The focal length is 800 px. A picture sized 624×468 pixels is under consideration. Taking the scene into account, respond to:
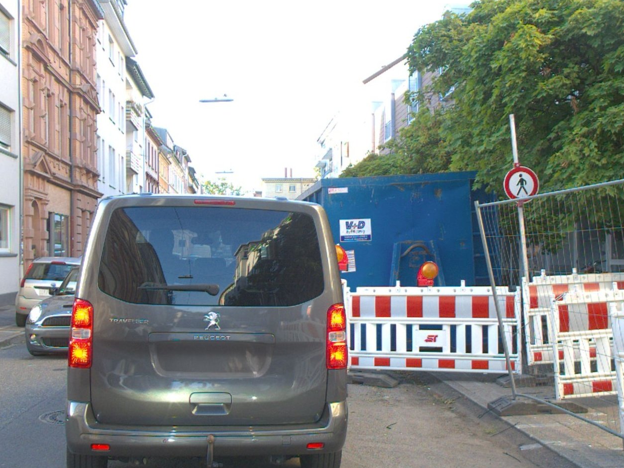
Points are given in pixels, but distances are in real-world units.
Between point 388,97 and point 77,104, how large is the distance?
83.9 feet

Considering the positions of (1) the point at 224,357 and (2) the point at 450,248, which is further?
(2) the point at 450,248

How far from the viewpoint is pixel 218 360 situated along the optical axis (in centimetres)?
491

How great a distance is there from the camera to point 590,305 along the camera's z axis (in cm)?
790

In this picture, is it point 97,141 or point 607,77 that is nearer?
point 607,77

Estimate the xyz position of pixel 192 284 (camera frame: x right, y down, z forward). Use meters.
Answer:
(-0.74, 0.30, 4.97)

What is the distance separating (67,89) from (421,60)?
902 inches

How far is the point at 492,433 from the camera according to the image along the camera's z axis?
23.6 ft

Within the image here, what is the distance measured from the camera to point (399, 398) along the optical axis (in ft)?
30.7

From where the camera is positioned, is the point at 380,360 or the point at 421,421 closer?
the point at 421,421

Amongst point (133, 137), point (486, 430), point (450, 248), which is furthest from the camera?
point (133, 137)

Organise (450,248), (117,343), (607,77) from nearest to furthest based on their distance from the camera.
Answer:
1. (117,343)
2. (607,77)
3. (450,248)

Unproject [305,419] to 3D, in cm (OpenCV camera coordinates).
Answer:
(-4, 111, 500)

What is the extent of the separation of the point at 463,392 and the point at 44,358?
21.1 feet

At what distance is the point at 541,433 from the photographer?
6.83 metres

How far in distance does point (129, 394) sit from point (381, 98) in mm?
60012

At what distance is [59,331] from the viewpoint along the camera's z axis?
461 inches

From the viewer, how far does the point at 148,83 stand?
5452cm

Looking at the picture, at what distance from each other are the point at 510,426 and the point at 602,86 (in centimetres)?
477

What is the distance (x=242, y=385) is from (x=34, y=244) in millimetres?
24065

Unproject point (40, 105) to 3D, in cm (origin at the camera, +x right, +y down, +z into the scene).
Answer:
(-926, -416, 2728)

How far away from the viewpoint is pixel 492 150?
11.9 metres

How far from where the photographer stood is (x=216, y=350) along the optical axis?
4.95 meters
